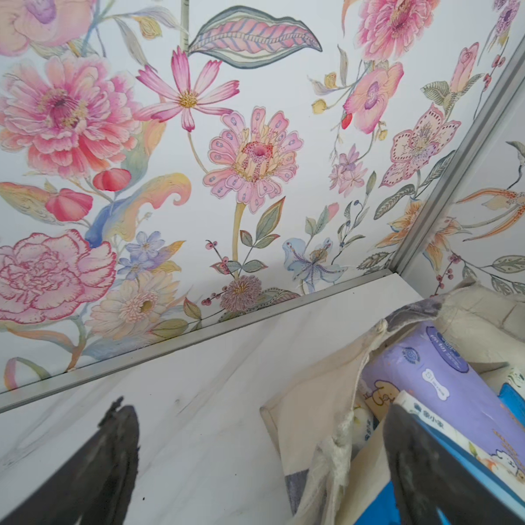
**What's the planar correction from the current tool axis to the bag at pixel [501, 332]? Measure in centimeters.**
Right by 23.9 cm / down by 11.0 cm

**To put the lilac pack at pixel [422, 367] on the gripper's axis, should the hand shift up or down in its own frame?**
Down

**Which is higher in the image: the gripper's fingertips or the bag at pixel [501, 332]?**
The bag at pixel [501, 332]

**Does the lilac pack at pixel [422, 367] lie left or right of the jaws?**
Right

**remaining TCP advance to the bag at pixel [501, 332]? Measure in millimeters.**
168 mm

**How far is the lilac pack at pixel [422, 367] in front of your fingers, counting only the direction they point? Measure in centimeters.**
10.3 cm

